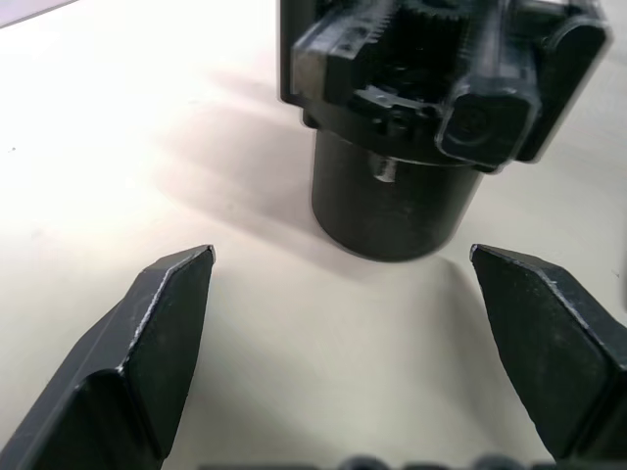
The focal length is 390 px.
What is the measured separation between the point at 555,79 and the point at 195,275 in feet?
0.267

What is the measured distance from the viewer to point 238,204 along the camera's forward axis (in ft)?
0.416

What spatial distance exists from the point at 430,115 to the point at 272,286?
6.2cm

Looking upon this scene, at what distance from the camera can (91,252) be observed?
11.1 centimetres

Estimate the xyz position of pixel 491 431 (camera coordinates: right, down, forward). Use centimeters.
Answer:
(3.9, 4.4, 8.4)

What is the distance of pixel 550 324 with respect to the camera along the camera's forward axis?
0.068 metres

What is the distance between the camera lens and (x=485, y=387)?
0.298ft

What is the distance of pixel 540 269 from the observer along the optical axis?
73mm

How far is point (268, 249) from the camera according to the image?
0.116 m

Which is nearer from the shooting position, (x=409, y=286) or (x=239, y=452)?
(x=239, y=452)

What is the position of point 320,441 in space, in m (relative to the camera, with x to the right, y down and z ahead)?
(0.002, 0.045, 0.081)

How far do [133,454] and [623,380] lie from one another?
7.7 centimetres

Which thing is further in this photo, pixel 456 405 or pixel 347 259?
pixel 347 259

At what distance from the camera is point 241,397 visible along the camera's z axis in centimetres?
8.6

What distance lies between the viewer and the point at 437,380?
9.2 cm

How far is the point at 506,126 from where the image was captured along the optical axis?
61mm

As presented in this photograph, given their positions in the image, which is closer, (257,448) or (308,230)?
(257,448)

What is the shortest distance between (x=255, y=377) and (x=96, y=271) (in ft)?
0.180

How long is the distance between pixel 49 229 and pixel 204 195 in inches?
1.86

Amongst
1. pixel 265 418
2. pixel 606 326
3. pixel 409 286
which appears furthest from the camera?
pixel 409 286

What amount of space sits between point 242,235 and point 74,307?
4.8cm

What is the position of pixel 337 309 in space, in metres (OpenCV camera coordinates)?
(0.007, 0.021, 0.103)

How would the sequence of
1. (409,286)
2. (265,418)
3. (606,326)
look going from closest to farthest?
1. (606,326)
2. (265,418)
3. (409,286)
